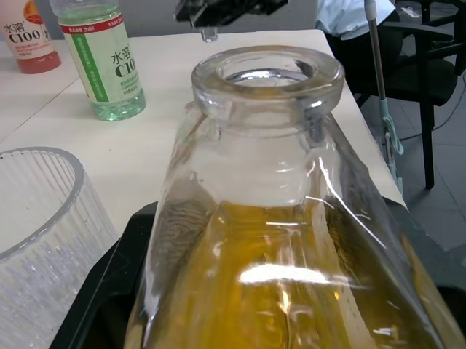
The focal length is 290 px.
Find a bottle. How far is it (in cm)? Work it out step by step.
Position in the image: (91, 23)
Opposite edges: (75, 63), (129, 45)
Size in pixels = √((129 - 75)² + (63 - 45)²) = 57 px
Actual size ≈ 5.7 cm
Depth = focal length × actual size / size in pixels = 290 × 5.7 / 57 = 29.0 cm
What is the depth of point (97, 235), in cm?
11.7
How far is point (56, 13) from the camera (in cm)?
26.4
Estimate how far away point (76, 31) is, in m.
0.27
